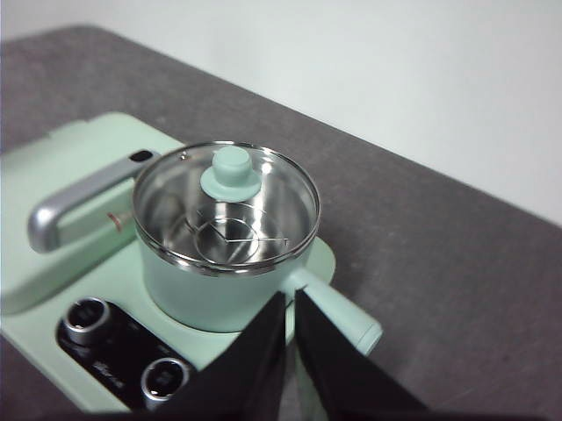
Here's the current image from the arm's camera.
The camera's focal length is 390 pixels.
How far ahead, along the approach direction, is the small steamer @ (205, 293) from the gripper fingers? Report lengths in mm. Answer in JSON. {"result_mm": 153}
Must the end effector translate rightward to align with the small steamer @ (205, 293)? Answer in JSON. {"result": false}
